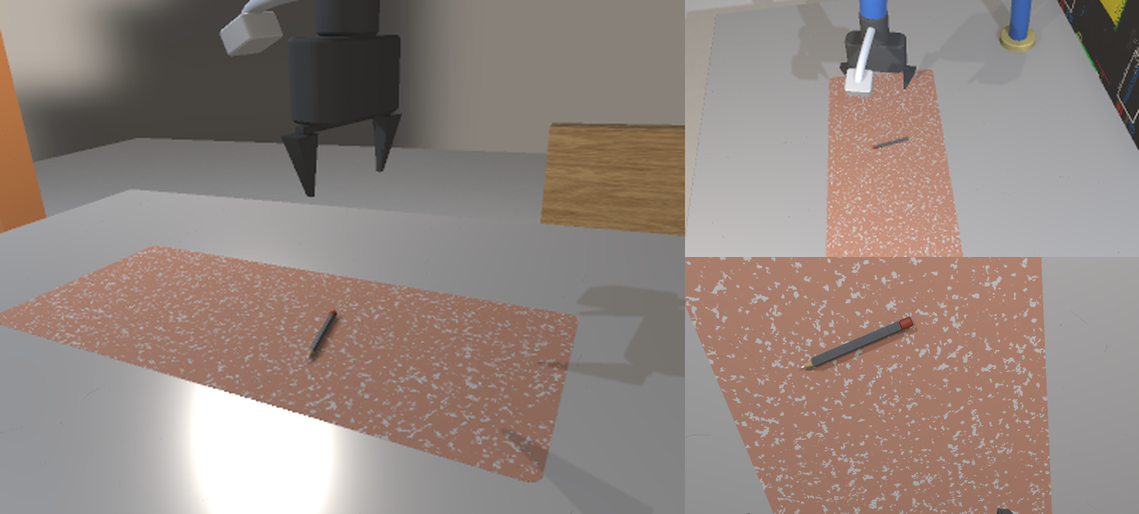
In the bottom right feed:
Input: The surface at 1120,377: more than 20cm from the lens or not?
A. No
B. Yes
Output: B
Input: The pencil seen at 859,342: more than 34cm from the lens or not?
A. Yes
B. No
Output: B
Input: The surface at 1028,497: more than 50cm from the lens or not?
A. No
B. Yes
Output: A
